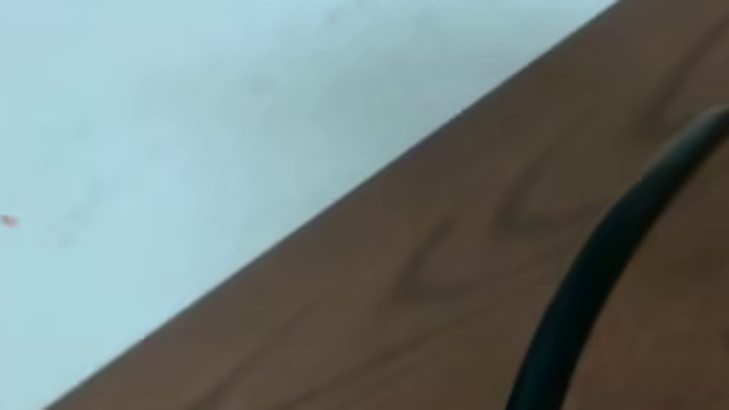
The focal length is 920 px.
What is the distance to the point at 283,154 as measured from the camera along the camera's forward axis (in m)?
0.65

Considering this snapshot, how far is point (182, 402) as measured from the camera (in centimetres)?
70.0

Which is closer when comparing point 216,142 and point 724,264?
point 724,264

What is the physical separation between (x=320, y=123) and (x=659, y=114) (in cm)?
22.9

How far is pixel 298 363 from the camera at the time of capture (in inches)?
25.86

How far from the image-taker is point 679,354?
0.51 metres

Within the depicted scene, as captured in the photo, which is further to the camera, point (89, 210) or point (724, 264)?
point (89, 210)

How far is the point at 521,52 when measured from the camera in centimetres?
64.7

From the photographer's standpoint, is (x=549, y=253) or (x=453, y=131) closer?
(x=549, y=253)

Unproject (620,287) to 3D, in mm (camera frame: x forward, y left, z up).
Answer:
(549, -157, -50)

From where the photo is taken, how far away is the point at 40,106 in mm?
558

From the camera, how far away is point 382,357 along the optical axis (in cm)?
62.1

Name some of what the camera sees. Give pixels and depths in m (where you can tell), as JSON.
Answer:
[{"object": "white floor strip", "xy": [122, 86], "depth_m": 0.565}, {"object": "black cable", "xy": [617, 241]}]

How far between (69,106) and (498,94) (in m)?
0.29

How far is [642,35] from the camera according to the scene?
0.62m

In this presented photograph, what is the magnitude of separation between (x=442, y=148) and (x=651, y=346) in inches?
8.68

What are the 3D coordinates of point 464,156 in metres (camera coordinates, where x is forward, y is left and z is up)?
(0.655, -0.074, 0.035)

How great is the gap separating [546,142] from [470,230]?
0.08 m
